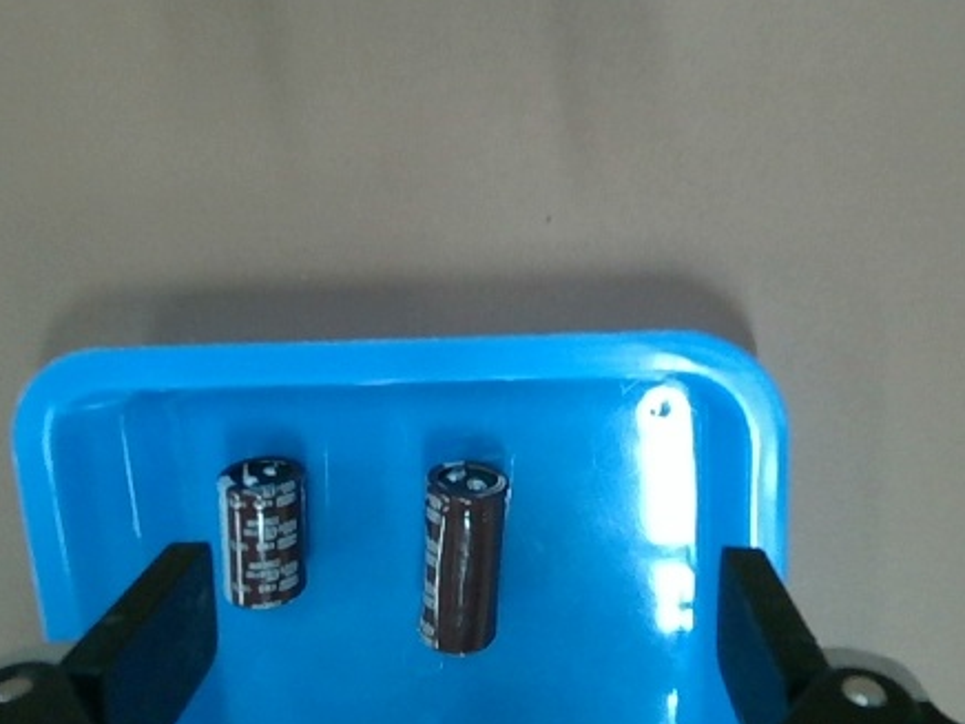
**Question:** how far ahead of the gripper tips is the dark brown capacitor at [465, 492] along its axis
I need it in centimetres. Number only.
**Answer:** 13

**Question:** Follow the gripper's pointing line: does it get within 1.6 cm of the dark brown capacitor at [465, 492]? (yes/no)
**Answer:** no

